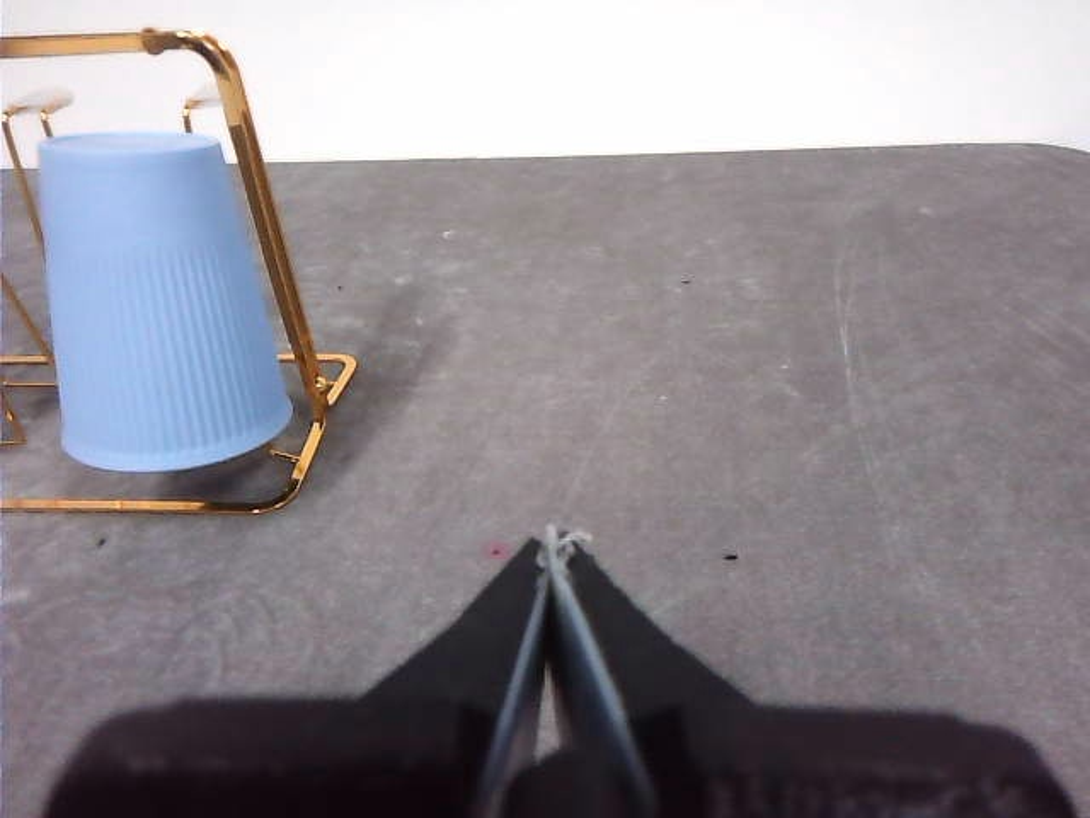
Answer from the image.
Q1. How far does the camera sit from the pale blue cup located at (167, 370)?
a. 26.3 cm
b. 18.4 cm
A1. a.

